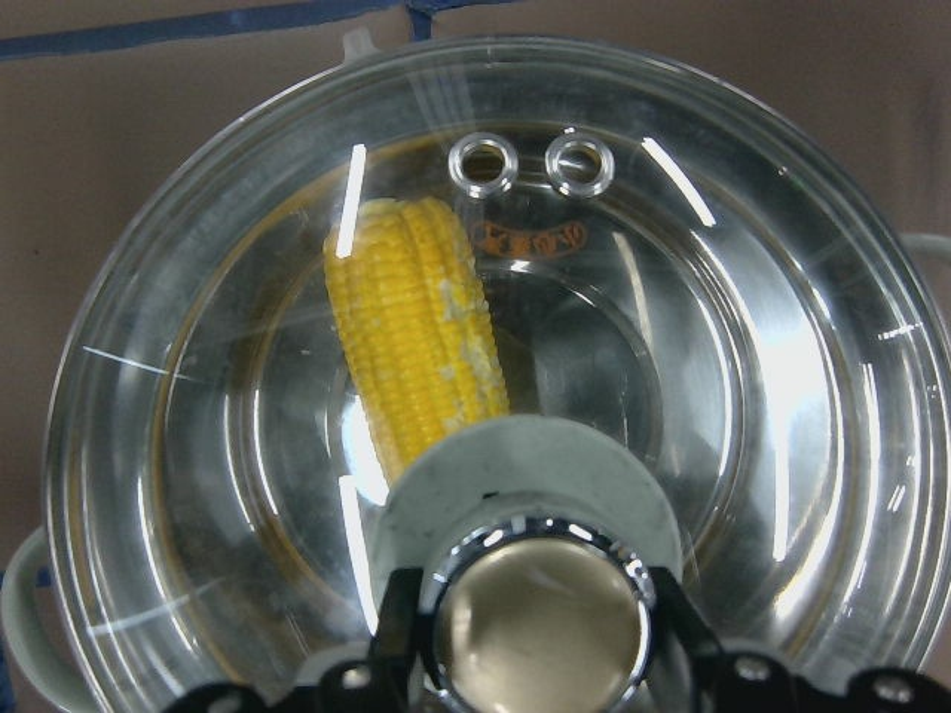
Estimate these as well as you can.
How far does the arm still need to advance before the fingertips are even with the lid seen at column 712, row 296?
Approx. 0.084 metres.

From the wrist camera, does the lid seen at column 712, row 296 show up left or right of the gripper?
Right!

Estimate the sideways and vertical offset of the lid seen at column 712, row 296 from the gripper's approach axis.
Right: 0.068 metres / up: 0.069 metres.

